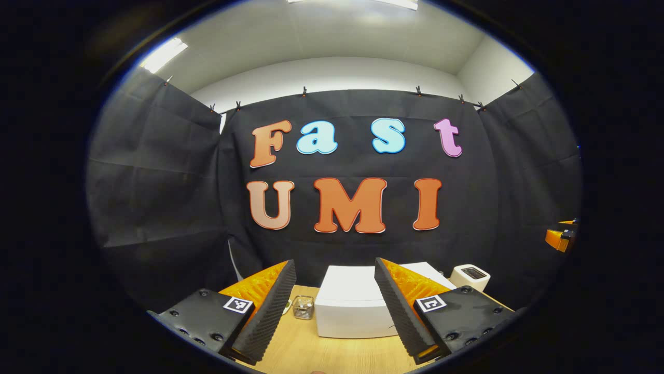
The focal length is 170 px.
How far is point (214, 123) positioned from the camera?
97.6cm

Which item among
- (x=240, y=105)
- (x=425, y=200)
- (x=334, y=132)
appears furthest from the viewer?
(x=240, y=105)

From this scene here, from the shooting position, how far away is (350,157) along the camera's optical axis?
84.4 centimetres

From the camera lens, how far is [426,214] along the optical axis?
75.8 centimetres

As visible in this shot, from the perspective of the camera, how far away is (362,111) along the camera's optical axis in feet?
2.858

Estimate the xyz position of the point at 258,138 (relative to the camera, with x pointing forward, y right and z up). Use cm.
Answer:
(97.0, -48.4, 39.2)

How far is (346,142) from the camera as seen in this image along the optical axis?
0.863 meters

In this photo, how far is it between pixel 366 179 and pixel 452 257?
731mm

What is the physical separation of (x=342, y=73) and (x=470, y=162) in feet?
3.622

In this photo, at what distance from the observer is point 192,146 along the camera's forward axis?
75.3 cm

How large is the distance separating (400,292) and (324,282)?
0.457m

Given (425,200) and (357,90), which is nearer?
(425,200)

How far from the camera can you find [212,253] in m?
0.778

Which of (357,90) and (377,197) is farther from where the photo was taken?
(357,90)

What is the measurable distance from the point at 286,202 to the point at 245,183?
339mm

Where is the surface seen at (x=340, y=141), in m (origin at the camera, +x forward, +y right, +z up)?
(0.871, 0.049, 0.309)

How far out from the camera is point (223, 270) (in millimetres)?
831

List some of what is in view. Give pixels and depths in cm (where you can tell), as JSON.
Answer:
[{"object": "small glass jar", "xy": [303, 306]}, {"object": "white microwave oven", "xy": [353, 306], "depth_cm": 33.0}, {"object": "toaster", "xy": [469, 277]}, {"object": "wooden table", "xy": [321, 353]}]
